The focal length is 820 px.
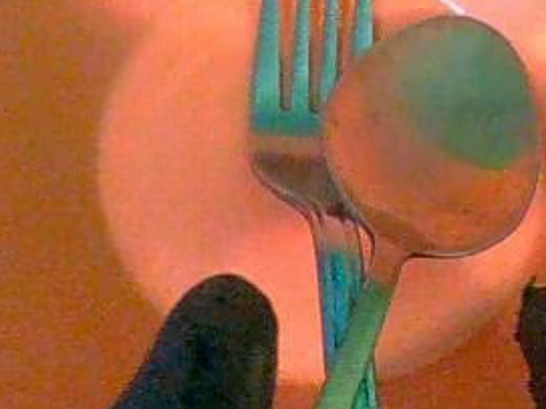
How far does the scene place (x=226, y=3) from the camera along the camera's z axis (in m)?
0.16

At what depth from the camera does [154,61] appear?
0.521 feet

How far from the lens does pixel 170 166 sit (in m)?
0.16

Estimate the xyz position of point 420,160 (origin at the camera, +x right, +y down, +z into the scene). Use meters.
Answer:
(0.026, -0.008, 0.142)

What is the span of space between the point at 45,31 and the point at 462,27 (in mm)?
74

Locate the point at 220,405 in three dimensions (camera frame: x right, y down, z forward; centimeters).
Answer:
(-0.5, 1.9, 7.6)

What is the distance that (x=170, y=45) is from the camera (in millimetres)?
160

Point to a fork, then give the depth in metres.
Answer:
[301,83], 0.154 metres

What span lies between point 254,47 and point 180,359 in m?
0.09

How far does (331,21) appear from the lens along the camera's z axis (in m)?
0.16

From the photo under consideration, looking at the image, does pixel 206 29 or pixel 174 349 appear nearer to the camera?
pixel 174 349

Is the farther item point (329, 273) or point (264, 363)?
point (329, 273)

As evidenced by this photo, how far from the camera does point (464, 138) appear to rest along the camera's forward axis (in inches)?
5.57

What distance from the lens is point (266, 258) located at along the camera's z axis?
152 mm

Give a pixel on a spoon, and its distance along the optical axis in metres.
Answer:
(436, 131), 0.142 metres

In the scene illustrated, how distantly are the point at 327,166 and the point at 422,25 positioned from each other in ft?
0.11

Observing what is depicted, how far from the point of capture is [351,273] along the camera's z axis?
143 millimetres
